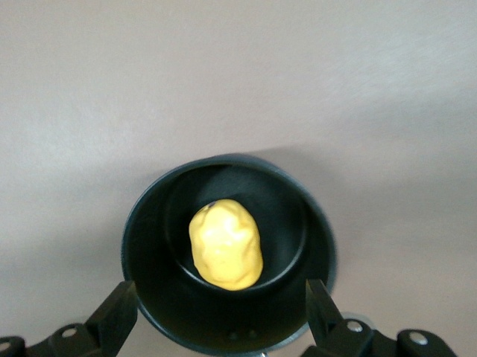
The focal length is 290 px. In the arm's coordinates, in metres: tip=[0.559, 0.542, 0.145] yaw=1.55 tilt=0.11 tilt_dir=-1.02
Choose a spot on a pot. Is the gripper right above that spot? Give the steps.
Pot: at (148, 245)
Going straight down, the gripper lands at: (236, 230)
Offset right in the image ≈ -0.085 m
Offset up in the image ≈ -0.022 m
Image right, in the arm's axes = (cos(yaw), sin(yaw)) = (cos(1.55), sin(1.55)) = (0.021, 1.000)
Image up, in the arm's axes = (-sin(yaw), cos(yaw)) = (-1.000, 0.021)
Move = offset right × image right + offset up × image up = -0.085 × (0.021, 1.000) + (-0.022) × (-1.000, 0.021) = (0.020, -0.085) m
New position = tip + move = (0.559, 0.542) + (0.020, -0.085) = (0.579, 0.457) m
Length of the move = √(0.020² + (-0.085)²) = 0.087 m
Lined up (within 0.02 m)? 0.087 ≥ 0.02, so no
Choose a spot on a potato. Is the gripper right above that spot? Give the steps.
Potato: at (226, 243)
Going straight down, the gripper lands at: (236, 230)
Offset right in the image ≈ -0.009 m
Offset up in the image ≈ -0.011 m
Image right, in the arm's axes = (cos(yaw), sin(yaw)) = (cos(1.55), sin(1.55)) = (0.021, 1.000)
Image up, in the arm's axes = (-sin(yaw), cos(yaw)) = (-1.000, 0.021)
Move = offset right × image right + offset up × image up = -0.009 × (0.021, 1.000) + (-0.011) × (-1.000, 0.021) = (0.011, -0.009) m
New position = tip + move = (0.559, 0.542) + (0.011, -0.009) = (0.570, 0.533) m
Length of the move = √(0.011² + (-0.009)²) = 0.014 m
Lined up (within 0.02 m)? 0.014 < 0.02, so yes
